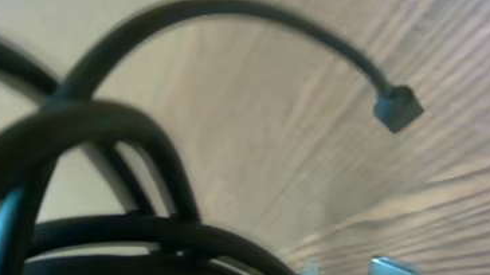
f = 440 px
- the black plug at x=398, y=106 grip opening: 24 millimetres
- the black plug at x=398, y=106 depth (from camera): 260 millimetres
